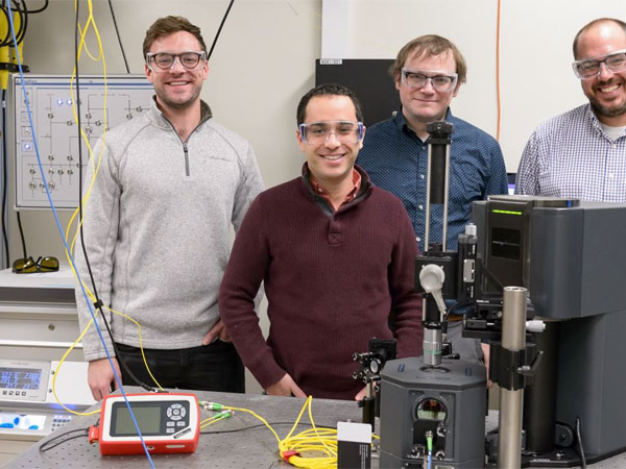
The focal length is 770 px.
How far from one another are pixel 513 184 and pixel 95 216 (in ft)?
5.18

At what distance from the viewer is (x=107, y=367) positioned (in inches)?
91.2

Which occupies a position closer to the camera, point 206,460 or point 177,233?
point 206,460

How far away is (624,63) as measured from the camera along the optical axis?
2.30 m

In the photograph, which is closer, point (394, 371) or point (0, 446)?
point (394, 371)

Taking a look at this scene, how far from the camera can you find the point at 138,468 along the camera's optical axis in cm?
143

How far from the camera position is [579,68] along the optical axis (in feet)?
7.72

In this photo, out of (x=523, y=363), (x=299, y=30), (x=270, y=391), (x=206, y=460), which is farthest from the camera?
(x=299, y=30)

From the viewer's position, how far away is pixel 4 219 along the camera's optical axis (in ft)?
11.4

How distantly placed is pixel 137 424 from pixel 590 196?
1.55 meters

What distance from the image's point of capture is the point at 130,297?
2357 millimetres

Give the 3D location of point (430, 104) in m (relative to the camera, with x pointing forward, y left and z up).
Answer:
(2.35, -0.36, 0.40)

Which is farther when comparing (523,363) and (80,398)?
(80,398)

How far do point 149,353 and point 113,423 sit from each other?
867 mm

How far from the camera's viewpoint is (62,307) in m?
2.72

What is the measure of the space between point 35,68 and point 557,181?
2541 mm

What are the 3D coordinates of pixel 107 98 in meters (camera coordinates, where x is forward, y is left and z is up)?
(3.10, 0.82, 0.54)

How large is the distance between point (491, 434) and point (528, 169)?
1.34m

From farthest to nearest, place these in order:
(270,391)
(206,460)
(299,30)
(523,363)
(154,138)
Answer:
(299,30), (154,138), (270,391), (206,460), (523,363)

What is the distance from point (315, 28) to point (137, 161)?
1.45m

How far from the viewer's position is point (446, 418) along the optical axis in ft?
4.09

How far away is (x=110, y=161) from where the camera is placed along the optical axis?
235 centimetres

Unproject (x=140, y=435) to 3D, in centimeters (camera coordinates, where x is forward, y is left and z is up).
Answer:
(146, 33, -38)
